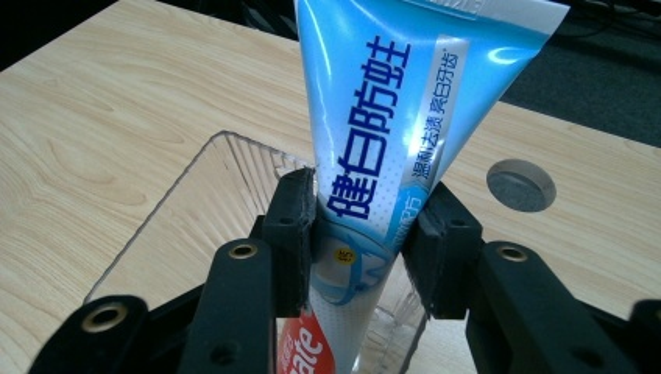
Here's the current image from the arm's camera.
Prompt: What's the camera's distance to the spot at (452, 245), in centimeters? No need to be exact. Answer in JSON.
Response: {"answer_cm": 7}

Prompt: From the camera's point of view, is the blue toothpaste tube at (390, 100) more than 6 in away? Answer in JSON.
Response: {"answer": false}

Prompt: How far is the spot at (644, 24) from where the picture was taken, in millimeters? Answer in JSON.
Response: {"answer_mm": 1380}

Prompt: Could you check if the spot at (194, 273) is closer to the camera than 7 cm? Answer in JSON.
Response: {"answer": false}

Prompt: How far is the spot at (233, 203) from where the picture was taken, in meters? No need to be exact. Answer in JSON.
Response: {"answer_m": 0.17}

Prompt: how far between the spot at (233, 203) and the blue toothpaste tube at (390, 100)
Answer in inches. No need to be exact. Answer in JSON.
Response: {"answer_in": 5}

